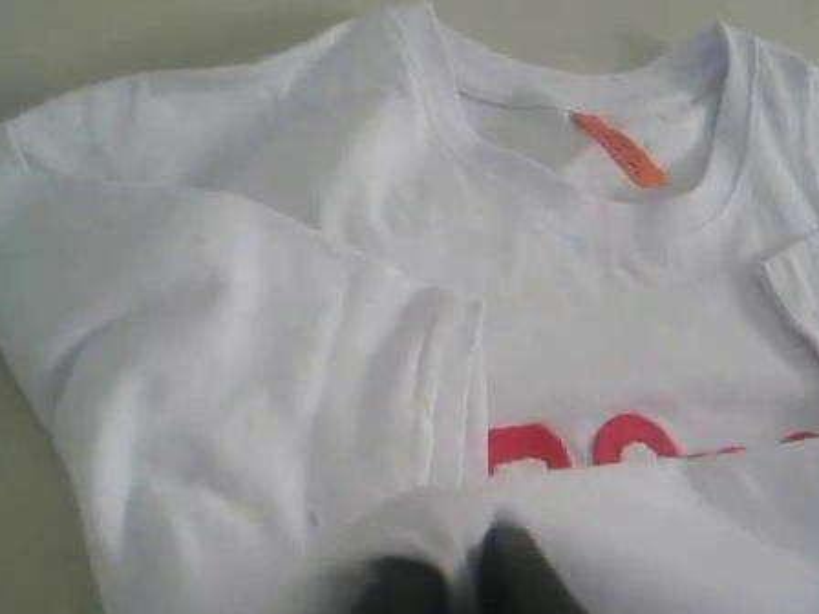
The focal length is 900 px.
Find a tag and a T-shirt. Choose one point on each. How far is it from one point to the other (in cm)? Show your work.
Tag: at (618, 145), depth: about 38.1 cm
T-shirt: at (233, 273), depth: about 28.5 cm
Gap in the image plane: about 15.2 cm
Depth gap = 38.1 - 28.5 = 9.6 cm
Total distance = sqrt(gap in the image plane^2 + depth gap^2) = sqrt(15.2^2 + 9.6^2) = 18.0 cm
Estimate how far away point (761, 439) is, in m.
0.364
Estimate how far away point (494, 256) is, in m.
0.333
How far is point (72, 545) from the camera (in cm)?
24.1
